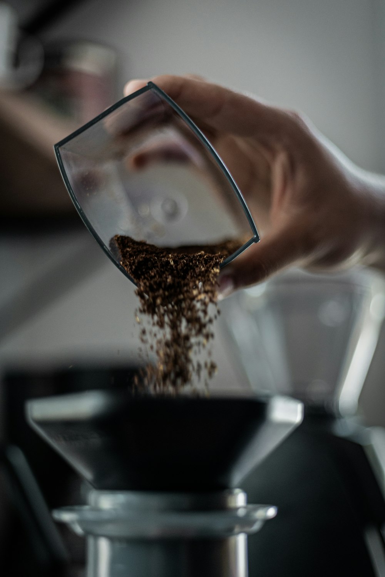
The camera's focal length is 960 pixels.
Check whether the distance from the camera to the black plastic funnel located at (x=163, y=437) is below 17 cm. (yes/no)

no

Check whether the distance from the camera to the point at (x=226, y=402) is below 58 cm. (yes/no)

yes

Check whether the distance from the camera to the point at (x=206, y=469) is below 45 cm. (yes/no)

yes

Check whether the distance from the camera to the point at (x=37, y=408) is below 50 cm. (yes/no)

yes

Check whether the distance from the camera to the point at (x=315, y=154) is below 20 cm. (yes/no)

no

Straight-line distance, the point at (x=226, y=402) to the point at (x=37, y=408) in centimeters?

7.1 cm

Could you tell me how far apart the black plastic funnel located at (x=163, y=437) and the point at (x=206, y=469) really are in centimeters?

2.2 cm

